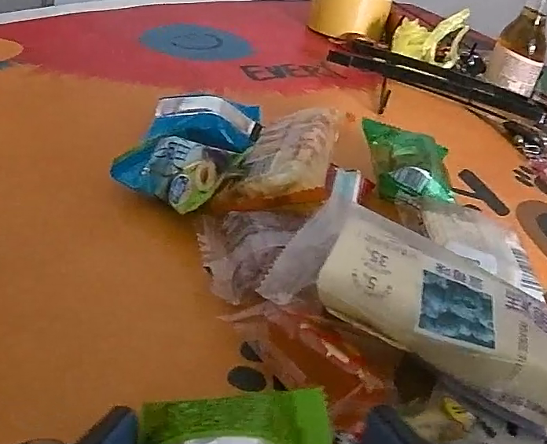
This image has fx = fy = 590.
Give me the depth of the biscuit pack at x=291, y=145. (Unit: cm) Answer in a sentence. In camera coordinates, the biscuit pack at x=291, y=145 has a depth of 27.6 cm.
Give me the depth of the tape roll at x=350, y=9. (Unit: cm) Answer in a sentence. In camera coordinates, the tape roll at x=350, y=9 has a depth of 55.1 cm.
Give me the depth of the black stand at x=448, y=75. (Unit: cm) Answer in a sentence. In camera coordinates, the black stand at x=448, y=75 has a depth of 51.6 cm.
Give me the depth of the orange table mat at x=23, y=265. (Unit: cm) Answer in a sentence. In camera coordinates, the orange table mat at x=23, y=265 has a depth of 21.7 cm.
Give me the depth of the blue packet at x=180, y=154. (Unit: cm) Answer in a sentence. In camera coordinates, the blue packet at x=180, y=154 has a depth of 25.6 cm.
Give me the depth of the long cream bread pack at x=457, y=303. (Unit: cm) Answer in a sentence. In camera coordinates, the long cream bread pack at x=457, y=303 has a depth of 19.1 cm.
